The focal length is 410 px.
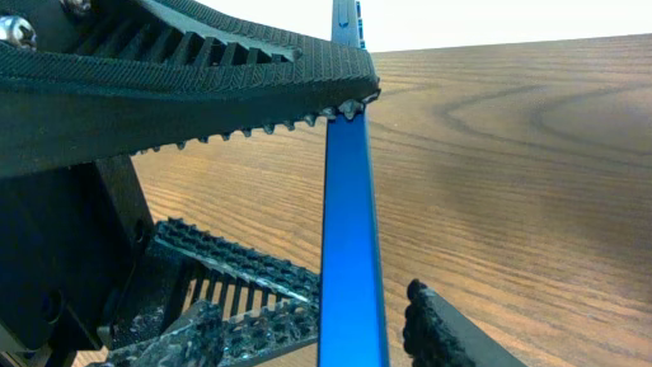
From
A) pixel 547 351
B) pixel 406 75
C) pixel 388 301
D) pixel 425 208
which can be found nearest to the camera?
pixel 547 351

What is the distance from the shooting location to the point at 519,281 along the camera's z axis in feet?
1.090

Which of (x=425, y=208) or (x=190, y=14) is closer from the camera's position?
(x=190, y=14)

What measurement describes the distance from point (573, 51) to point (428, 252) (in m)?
0.254

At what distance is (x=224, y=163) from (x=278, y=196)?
132mm

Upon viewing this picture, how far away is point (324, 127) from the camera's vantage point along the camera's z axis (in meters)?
0.533

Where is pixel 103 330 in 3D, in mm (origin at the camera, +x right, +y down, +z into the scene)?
(-69, 45, 123)

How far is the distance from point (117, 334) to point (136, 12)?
9.5cm

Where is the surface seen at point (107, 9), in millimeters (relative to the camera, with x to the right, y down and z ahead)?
(-47, -38, 86)

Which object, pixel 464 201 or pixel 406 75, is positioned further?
pixel 406 75

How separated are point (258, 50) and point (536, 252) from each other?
0.323m

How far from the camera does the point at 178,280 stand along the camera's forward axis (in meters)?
0.140

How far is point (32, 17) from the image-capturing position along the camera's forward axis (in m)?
0.070

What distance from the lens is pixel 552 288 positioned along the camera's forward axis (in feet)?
1.049

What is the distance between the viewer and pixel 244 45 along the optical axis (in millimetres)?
85

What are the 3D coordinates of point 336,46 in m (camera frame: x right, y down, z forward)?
(0.002, -0.028, 0.084)

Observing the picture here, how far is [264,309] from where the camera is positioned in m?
0.129

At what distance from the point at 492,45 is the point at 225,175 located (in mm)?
372

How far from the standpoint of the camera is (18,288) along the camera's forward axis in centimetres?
8.6

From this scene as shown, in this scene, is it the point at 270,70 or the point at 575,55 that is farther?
the point at 575,55

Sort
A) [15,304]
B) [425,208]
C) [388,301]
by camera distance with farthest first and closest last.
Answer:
[425,208] > [388,301] > [15,304]

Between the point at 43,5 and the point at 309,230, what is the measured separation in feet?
1.275

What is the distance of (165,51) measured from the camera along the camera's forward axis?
0.085m
